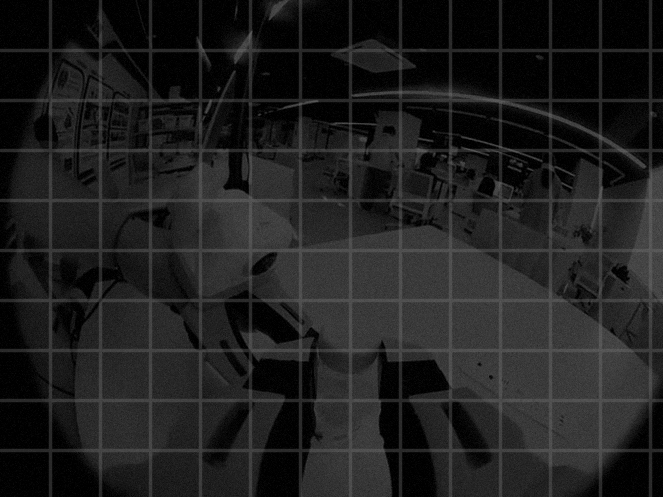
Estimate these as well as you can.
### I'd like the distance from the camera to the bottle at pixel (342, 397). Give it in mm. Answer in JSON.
{"value_mm": 216}

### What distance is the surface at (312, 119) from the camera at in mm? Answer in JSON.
{"value_mm": 4934}

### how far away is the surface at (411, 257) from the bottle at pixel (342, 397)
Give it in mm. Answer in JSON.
{"value_mm": 469}

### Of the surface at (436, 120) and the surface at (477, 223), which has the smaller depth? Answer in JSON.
{"value": "surface at (477, 223)"}

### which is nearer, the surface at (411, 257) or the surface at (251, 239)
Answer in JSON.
{"value": "surface at (251, 239)"}

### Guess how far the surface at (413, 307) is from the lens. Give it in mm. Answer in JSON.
{"value_mm": 400}

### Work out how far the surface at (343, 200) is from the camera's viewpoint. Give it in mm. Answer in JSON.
{"value_mm": 4222}

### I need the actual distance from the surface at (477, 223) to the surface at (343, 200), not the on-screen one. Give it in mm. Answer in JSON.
{"value_mm": 3486}

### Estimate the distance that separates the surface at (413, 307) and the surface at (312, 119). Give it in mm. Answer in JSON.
{"value_mm": 5643}

